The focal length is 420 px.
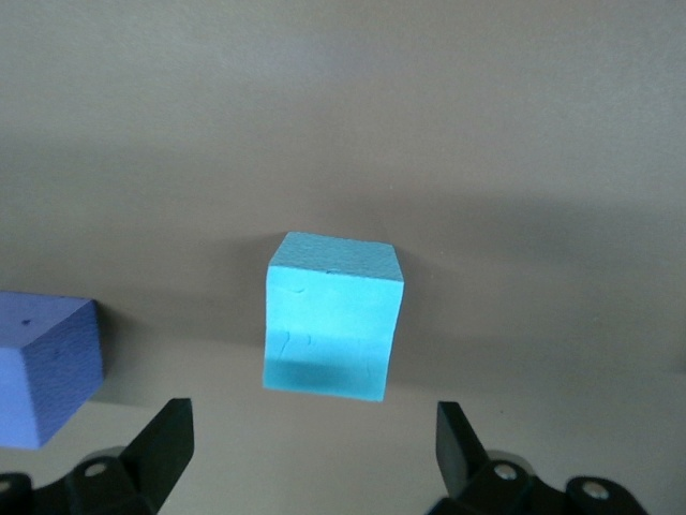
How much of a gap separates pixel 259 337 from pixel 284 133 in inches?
4.76

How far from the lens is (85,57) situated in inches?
8.12

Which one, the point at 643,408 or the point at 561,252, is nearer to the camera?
the point at 561,252

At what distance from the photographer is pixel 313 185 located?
0.731 ft

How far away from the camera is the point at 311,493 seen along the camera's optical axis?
29.2 cm

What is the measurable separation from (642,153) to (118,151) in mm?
275

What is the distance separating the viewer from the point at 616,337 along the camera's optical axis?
0.804ft

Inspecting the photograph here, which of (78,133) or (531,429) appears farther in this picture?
(531,429)

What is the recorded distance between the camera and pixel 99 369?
0.263 metres

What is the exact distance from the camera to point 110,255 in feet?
0.787

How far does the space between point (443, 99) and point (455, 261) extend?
0.086 metres

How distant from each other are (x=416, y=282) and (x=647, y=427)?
183mm

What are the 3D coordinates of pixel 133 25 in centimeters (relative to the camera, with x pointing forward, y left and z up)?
(20.1, 10.4, 11.4)

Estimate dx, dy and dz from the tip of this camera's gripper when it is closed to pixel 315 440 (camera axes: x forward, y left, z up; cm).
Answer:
(11.3, 0.9, -6.2)

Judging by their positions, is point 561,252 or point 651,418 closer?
point 561,252

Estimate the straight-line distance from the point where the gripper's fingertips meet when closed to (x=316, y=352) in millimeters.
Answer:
30

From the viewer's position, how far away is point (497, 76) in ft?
0.665

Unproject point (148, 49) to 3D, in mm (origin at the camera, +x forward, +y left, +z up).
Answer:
(204, 98, 104)

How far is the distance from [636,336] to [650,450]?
0.288 ft

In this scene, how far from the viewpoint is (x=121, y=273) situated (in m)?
0.243

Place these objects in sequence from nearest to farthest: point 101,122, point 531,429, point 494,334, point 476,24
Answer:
point 476,24 → point 101,122 → point 494,334 → point 531,429

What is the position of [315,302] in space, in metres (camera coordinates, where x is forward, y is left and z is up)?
(0.181, 0.013, -0.019)

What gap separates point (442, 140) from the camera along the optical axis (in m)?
0.213

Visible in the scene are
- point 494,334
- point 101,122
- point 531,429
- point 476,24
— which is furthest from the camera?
point 531,429

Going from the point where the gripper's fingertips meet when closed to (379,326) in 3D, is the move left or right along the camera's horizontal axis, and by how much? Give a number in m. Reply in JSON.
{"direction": "right", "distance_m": 0.026}

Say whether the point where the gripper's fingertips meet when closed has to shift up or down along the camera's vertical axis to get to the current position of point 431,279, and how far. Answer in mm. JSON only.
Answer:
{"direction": "up", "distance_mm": 48}

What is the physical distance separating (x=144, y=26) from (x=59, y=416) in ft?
0.704
